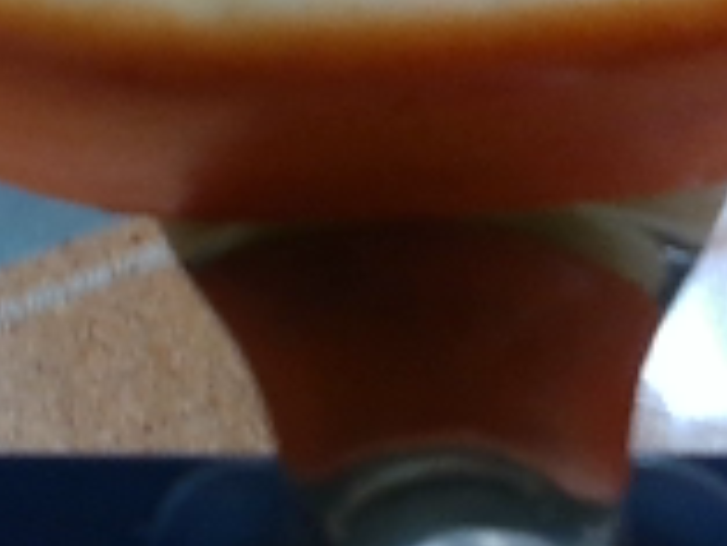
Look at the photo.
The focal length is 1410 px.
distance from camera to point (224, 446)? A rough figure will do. Roughly 233 mm from the viewpoint.
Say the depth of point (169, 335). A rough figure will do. About 236 mm from the camera.
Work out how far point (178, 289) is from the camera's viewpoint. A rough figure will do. The depth is 237 mm.
